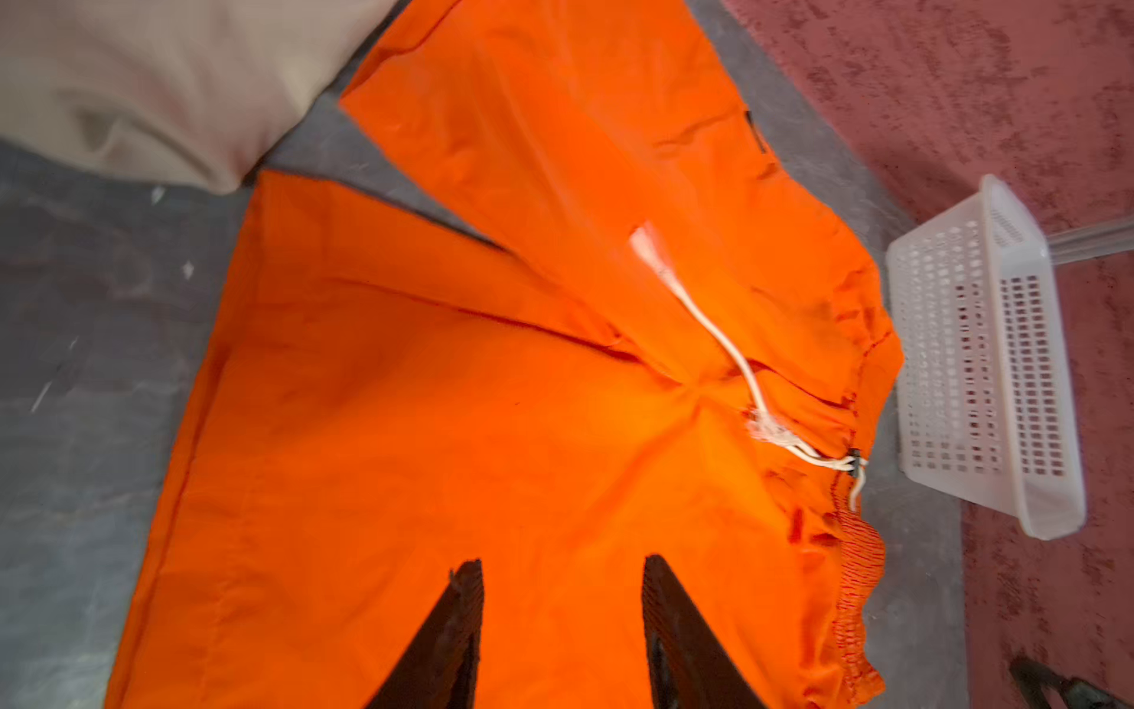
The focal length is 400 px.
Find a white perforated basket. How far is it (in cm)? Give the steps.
Position in the image: (986, 407)
Edge pixels: (958, 204), (996, 508)
Size in pixels = sqrt((996 - 958)^2 + (508 - 204)^2) = 306 px
Real size ≈ 29.9 cm
Depth = focal length * real size / size in pixels = 400 * 29.9 / 306 = 39.1 cm
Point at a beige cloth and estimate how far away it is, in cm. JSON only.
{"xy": [147, 90], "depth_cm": 13.1}
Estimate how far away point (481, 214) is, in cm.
22.2
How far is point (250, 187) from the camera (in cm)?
17.4
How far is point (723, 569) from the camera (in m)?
0.295
